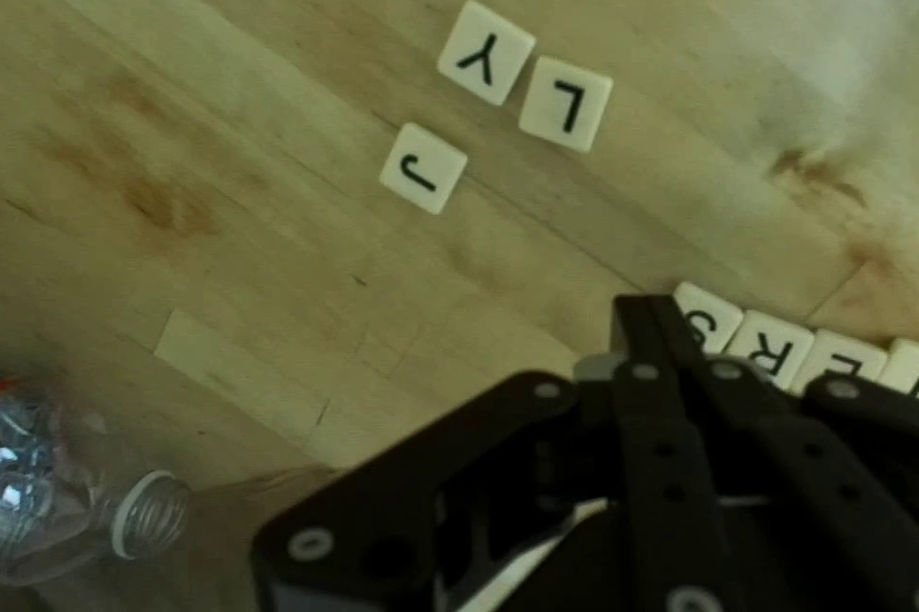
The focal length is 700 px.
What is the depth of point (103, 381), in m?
0.248
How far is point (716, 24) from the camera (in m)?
0.159
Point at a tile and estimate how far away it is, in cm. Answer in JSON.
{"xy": [570, 90], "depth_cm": 16.8}
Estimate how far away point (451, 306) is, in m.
0.205
